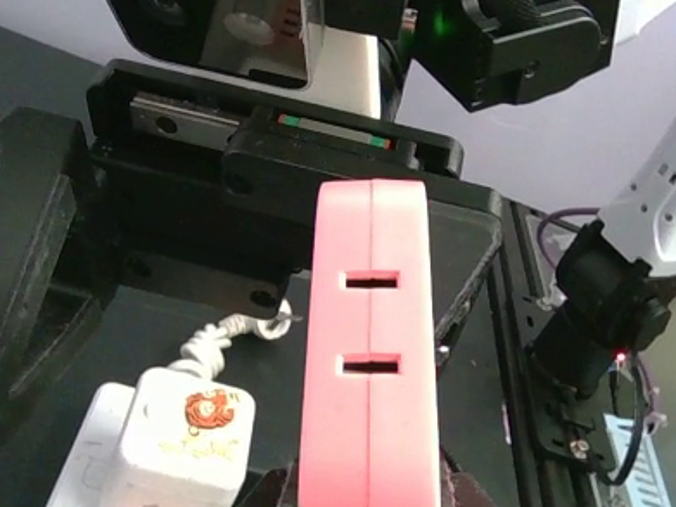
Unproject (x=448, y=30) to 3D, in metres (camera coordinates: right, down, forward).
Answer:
(0.041, -0.081, 0.249)

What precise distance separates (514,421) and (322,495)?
485 mm

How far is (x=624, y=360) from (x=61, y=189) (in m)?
0.600

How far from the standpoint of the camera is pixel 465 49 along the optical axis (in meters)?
0.244

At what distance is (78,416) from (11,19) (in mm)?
558

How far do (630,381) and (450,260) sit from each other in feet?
1.775

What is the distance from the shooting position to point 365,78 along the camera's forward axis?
0.167m

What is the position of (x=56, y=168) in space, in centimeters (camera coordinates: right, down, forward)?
(-6.5, -2.0, 16.0)

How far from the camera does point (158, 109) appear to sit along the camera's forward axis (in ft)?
0.591

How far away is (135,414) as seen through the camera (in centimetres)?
30.7

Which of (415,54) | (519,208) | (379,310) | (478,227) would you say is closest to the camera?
(379,310)

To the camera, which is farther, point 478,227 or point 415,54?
point 415,54

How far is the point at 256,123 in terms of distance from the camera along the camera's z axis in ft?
0.562

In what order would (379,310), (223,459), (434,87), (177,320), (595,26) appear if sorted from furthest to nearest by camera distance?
(434,87) > (177,320) > (223,459) > (595,26) > (379,310)

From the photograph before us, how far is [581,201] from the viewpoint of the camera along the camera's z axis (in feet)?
2.791

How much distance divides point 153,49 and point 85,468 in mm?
256

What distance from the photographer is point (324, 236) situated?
0.097 metres

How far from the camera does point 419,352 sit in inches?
3.38

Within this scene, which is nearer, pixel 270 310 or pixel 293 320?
pixel 270 310

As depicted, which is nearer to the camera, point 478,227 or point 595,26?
point 478,227

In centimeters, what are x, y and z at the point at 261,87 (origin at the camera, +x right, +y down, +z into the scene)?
(-2.0, -4.4, 18.2)

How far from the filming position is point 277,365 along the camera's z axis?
1.581 feet

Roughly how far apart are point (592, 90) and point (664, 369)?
0.322m
